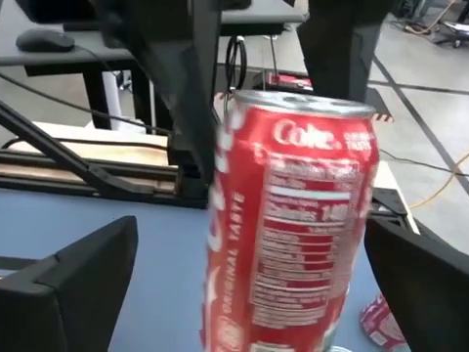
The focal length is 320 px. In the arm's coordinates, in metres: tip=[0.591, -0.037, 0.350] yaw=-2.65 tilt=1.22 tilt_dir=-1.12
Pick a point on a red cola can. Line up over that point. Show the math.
Red cola can: at (296, 154)
Going straight down, the gripper lands at: (257, 232)
Gap right in the picture ≈ 0.009 m
Gap up in the picture ≈ 0.010 m
Picture right, in the arm's axes = (cos(yaw), sin(yaw)) = (cos(-2.65), sin(-2.65)) = (-0.882, -0.472)
Picture up, in the arm's axes = (-sin(yaw), cos(yaw)) = (0.472, -0.882)
Move = gap right * picture right + gap up * picture up = 0.009 * (-0.882, -0.472) + 0.010 * (0.472, -0.882) = (-0.003, -0.013) m
Target = tip + move = (0.591, -0.037) + (-0.003, -0.013) = (0.588, -0.050) m
Distance to move = sqrt((-0.003)^2 + (-0.013)^2) = 0.013 m
Lined up before the move (within 0.02 m)? 0.013 < 0.02, so yes
